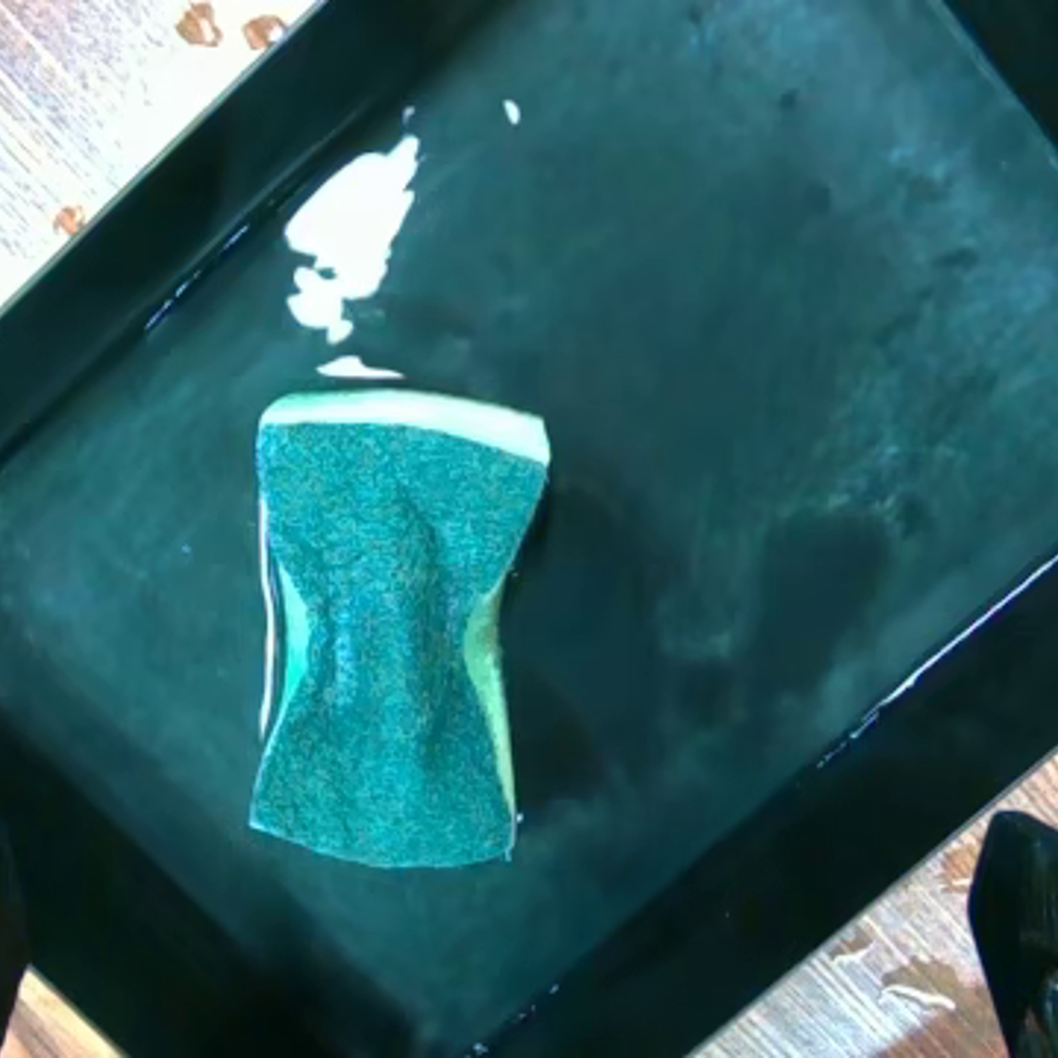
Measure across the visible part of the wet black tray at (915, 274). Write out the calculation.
True size ≈ 18.8 cm
Opposite edges: (249, 79), (904, 869)
Apparent size = √((904 - 249)² + (869 - 79)²) = 1026 px
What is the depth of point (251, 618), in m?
0.209
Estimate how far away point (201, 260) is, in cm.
19.6
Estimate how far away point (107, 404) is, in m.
0.202
